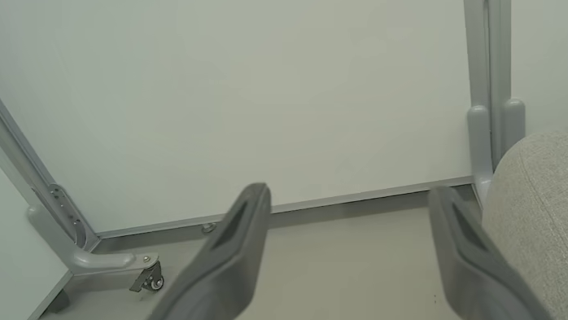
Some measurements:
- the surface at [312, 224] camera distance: 39.1 inches
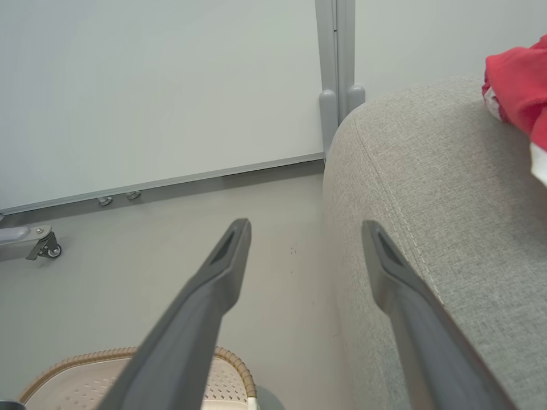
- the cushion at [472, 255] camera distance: 5.8 inches
